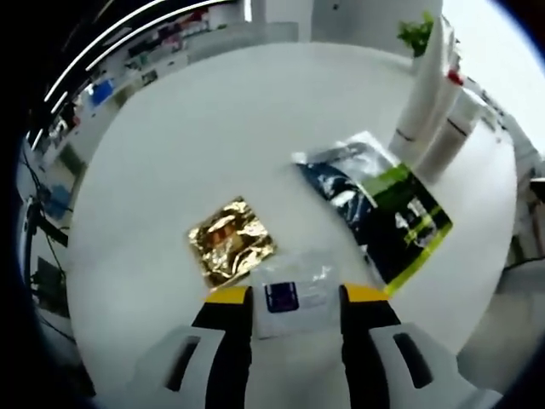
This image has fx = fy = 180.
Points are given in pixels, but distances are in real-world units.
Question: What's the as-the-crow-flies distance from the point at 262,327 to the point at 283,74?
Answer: 45.2 cm

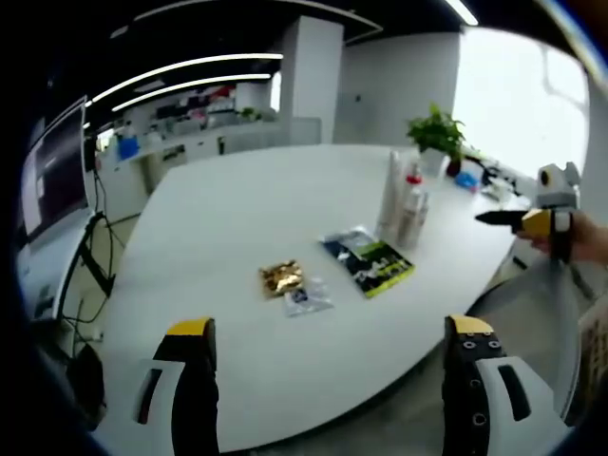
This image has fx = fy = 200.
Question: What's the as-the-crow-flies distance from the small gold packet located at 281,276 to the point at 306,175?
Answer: 48.8 cm

